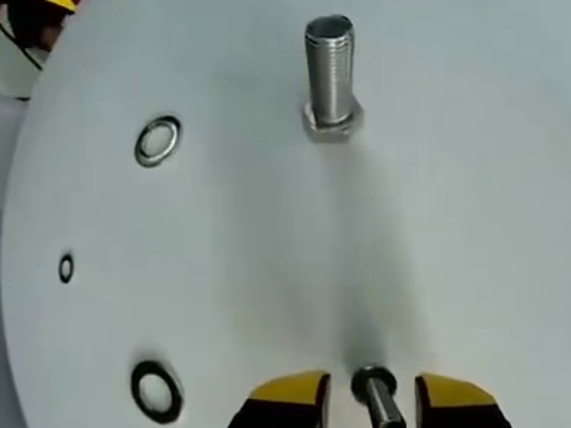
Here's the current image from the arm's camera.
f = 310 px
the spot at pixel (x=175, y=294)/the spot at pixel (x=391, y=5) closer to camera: spot at pixel (x=175, y=294)
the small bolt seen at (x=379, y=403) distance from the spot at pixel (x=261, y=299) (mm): 74
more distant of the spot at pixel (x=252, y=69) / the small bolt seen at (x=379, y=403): spot at pixel (x=252, y=69)
